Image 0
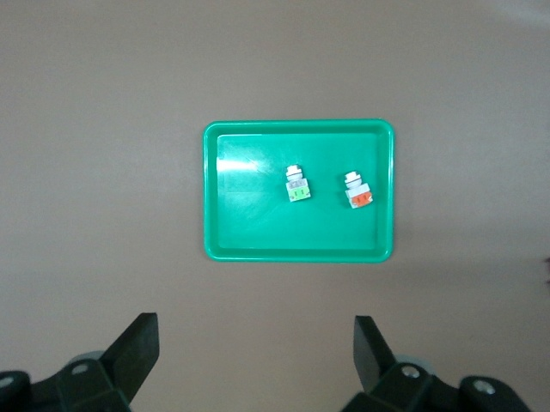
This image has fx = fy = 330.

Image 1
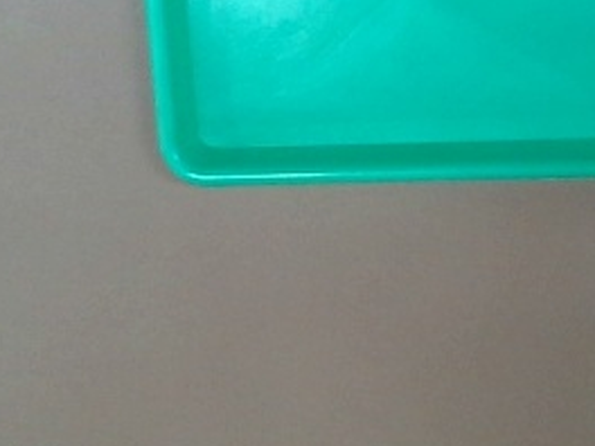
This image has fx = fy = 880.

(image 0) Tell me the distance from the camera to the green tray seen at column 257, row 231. 622mm.
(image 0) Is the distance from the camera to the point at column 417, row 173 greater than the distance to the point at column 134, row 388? yes
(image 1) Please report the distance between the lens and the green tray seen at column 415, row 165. Looks like 561mm.
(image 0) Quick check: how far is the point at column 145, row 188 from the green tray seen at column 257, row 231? Straight line: 227mm.
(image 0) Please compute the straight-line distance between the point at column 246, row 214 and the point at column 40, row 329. Approximately 472mm.
